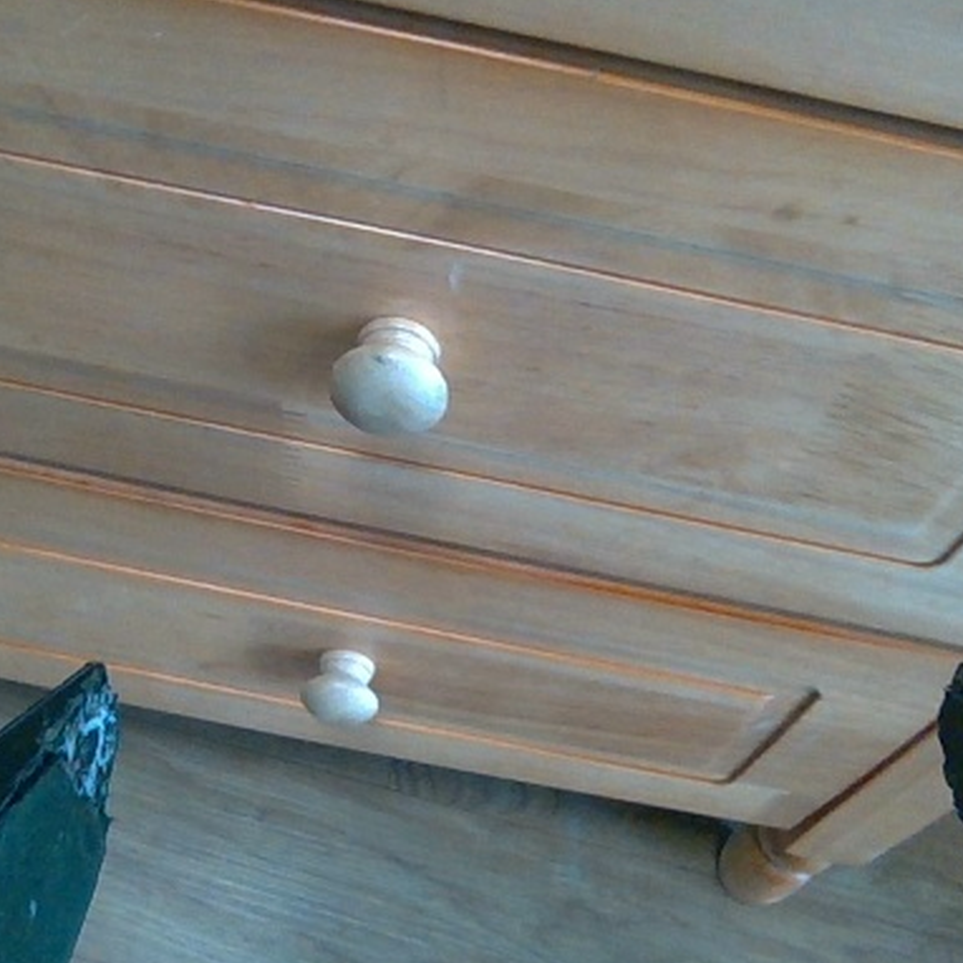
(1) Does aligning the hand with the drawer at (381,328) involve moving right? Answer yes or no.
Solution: no
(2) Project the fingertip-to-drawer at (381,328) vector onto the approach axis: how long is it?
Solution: approximately 0.123 m
